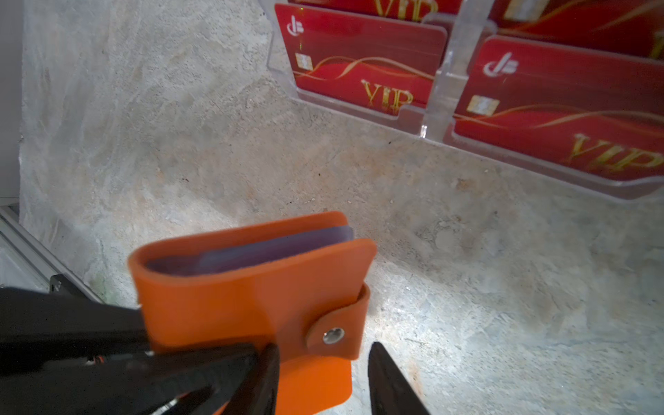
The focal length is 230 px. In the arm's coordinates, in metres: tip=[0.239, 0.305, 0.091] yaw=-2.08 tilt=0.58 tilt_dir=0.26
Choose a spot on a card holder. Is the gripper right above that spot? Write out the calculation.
Card holder: pixel (233, 298)
Spot straight below the gripper: (317, 357)
Gap right in the image ≈ -0.010 m
Gap up in the image ≈ 0.033 m
Image right, in the arm's axes = (cos(yaw), sin(yaw)) = (cos(-2.08), sin(-2.08)) = (-0.487, -0.873)
Image up, in the arm's axes = (-sin(yaw), cos(yaw)) = (0.873, -0.487)
Move = gap right × image right + gap up × image up = -0.010 × (-0.487, -0.873) + 0.033 × (0.873, -0.487) = (0.034, -0.007) m
Target = tip + move = (0.239, 0.305) + (0.034, -0.007) = (0.273, 0.298) m
Length of the move = √(0.034² + (-0.007)²) = 0.035 m
Lined up (within 0.02 m)? 0.035 ≥ 0.02, so no
